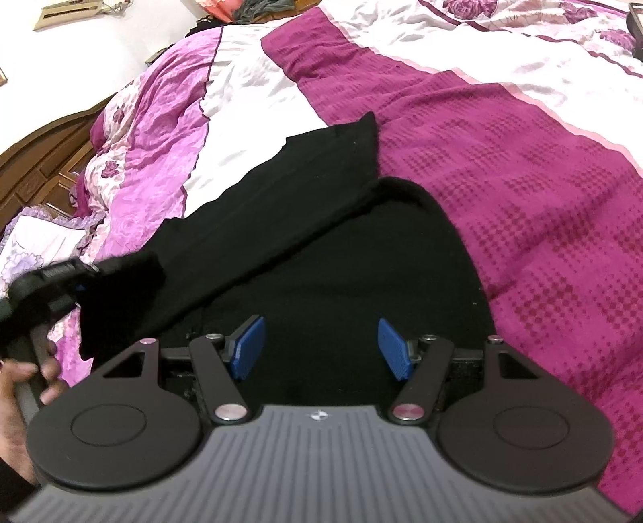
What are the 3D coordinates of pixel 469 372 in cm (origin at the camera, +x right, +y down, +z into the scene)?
(4.8, 3.9, 8.3)

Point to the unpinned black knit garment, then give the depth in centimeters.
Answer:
(361,274), 20.9 centimeters

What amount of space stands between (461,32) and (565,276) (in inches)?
21.45

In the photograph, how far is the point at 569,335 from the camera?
0.373 feet

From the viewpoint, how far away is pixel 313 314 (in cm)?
20.7

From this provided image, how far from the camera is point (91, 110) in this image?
131.4 centimetres

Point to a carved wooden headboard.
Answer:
[36, 160]

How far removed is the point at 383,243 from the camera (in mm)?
215

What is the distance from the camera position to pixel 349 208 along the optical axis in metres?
0.250

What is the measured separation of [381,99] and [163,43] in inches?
113.34

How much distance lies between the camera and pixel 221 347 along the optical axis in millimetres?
95

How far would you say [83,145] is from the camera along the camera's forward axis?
1.234 metres

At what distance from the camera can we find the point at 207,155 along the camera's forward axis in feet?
2.050

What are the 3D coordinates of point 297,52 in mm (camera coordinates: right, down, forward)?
(-52, -462, 585)

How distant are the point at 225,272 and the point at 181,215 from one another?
28.6 cm

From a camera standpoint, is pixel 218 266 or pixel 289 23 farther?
pixel 289 23

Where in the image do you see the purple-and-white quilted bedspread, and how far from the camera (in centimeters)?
[522, 181], 17.6 centimeters

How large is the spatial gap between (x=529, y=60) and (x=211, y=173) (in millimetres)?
557

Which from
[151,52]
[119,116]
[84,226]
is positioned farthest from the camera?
[151,52]

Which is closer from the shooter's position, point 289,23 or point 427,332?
point 427,332
